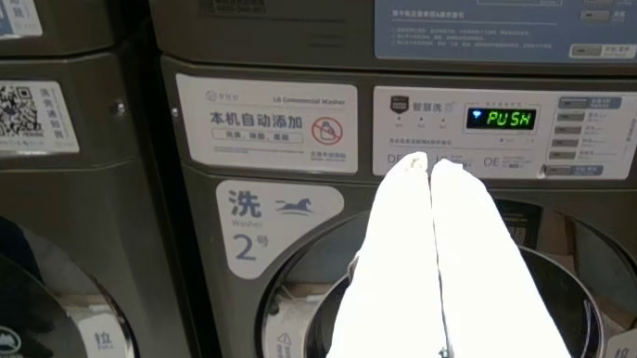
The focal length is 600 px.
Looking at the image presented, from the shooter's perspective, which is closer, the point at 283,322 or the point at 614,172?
the point at 614,172

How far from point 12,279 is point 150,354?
21.4cm

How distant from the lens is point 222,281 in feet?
2.641

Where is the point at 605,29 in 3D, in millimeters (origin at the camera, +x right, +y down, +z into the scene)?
(267, -140, 557)

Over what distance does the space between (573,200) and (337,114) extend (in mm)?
283

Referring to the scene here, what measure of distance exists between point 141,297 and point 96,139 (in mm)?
246

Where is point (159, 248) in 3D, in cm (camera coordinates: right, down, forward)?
(-20.6, 9.1, 81.3)

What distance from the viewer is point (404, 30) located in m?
0.579

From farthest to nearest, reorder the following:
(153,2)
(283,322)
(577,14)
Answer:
(283,322)
(153,2)
(577,14)

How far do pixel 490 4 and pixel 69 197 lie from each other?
20.74 inches

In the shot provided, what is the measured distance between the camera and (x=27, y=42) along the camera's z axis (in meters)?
0.649

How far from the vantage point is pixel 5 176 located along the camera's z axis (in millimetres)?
740

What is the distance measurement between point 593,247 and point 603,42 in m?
0.263

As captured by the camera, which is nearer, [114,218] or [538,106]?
[538,106]

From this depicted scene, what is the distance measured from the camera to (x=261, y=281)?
788mm

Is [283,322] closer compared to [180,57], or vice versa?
[180,57]

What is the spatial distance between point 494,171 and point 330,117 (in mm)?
186

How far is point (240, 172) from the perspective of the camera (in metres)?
0.700

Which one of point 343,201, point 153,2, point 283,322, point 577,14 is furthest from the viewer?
point 283,322

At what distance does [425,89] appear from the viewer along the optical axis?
609 mm

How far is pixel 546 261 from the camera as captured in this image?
28.62 inches

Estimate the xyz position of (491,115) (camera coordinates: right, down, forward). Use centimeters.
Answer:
(17.7, -6.5, 61.6)

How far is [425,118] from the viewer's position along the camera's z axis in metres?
0.626
